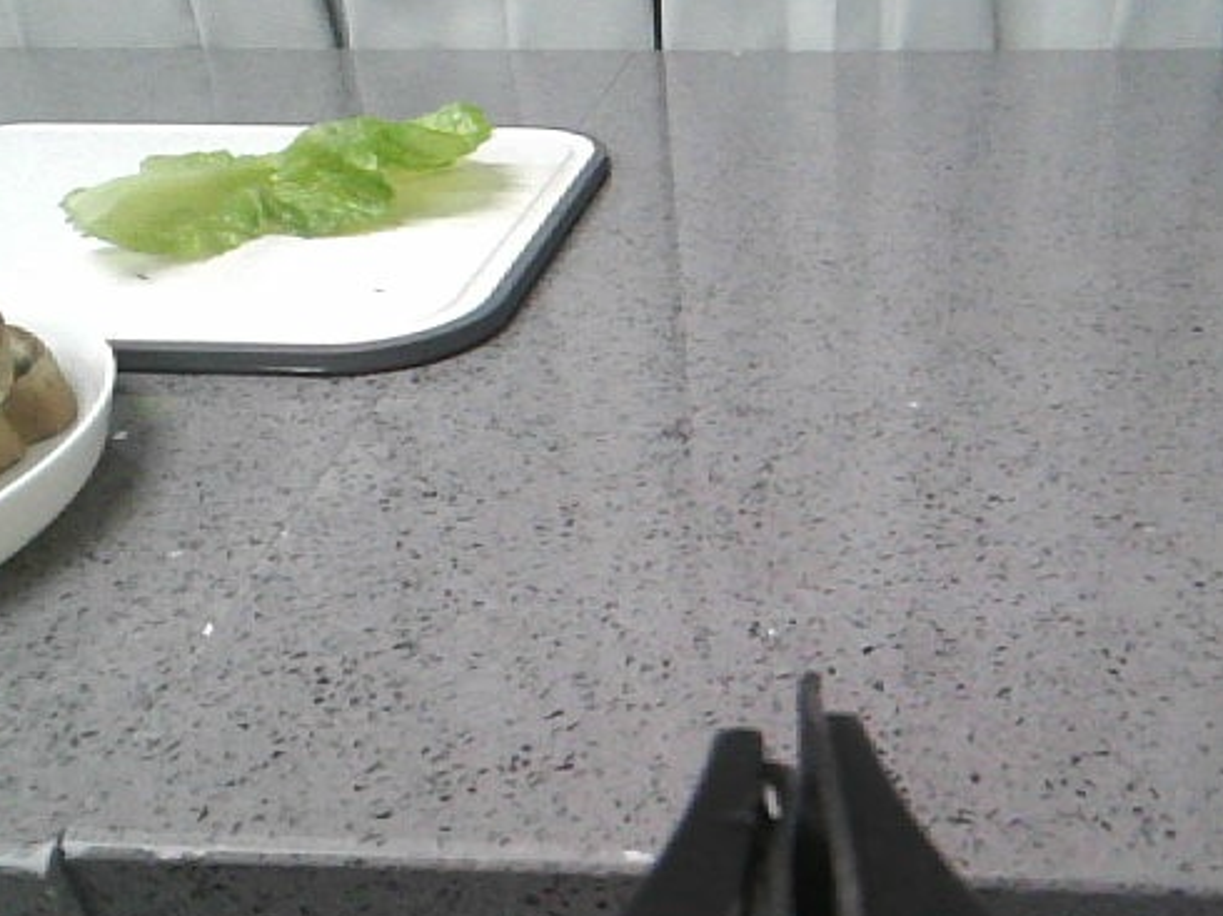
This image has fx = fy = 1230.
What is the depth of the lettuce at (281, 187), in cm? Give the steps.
Physical span ~ 13.8 cm
Edges: (77, 229), (469, 150)
Span in the image = sqrt((469 - 77)**2 + (229 - 150)**2) = 400 px
Depth = focal length * physical span / span in the image = 1230 * 13.8 / 400 = 42.4 cm
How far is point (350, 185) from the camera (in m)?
0.447
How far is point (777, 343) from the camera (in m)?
0.376
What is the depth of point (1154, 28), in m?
0.740
